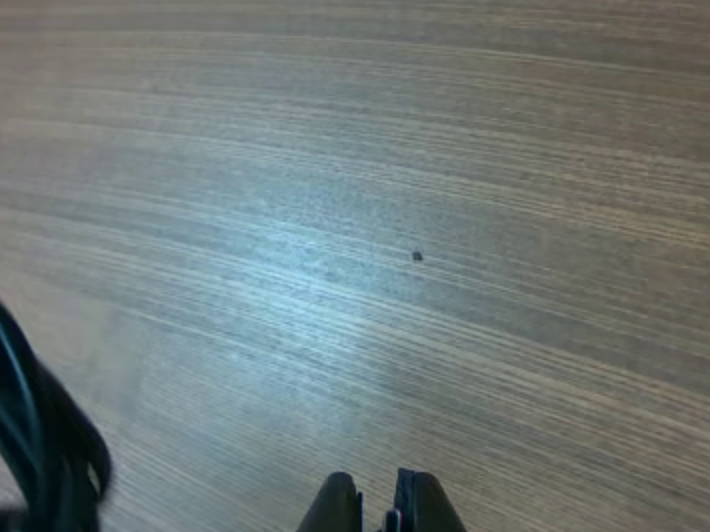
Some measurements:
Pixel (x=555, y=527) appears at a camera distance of 24.5 cm.
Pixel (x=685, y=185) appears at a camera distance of 26.1 cm.
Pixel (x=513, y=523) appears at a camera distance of 25.2 cm.
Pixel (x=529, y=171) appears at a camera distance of 29.4 cm.
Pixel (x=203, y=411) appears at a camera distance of 33.3 cm.
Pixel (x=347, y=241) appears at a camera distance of 32.5 cm.
